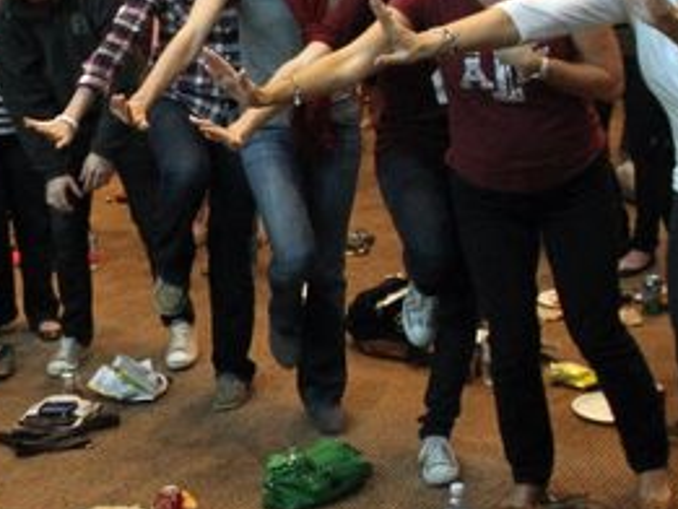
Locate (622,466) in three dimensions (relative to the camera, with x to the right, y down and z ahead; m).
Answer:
(0.80, 0.60, 4.73)

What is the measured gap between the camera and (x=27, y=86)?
217 inches

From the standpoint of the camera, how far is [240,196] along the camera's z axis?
5171 mm

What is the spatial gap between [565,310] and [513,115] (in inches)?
20.4

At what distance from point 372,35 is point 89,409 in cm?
207

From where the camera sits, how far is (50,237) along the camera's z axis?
20.1ft

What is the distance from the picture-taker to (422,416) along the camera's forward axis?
497cm

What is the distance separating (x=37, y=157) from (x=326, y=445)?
162cm

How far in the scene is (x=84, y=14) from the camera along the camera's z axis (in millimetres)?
5466

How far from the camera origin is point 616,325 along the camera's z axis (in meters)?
4.18

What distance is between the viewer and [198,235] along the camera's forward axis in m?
7.59

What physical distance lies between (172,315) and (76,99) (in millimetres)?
1087

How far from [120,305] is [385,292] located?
1.29 metres

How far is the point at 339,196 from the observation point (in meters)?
4.93

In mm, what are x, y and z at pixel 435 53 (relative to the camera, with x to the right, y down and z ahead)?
(210, -451, 3683)

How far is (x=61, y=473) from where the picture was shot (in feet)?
16.6

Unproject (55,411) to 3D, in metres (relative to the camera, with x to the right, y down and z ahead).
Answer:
(-0.95, 0.53, 5.35)

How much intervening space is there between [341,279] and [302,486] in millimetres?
764
